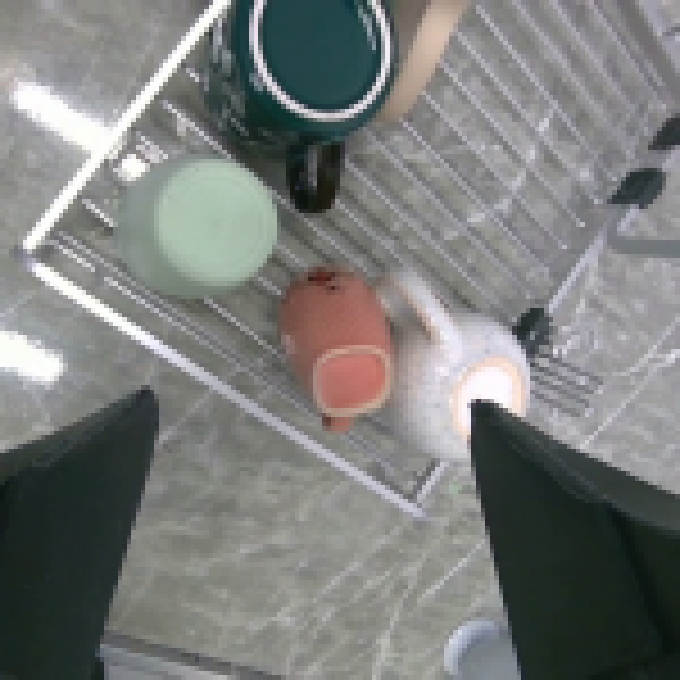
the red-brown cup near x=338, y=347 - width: 6.0 centimeters
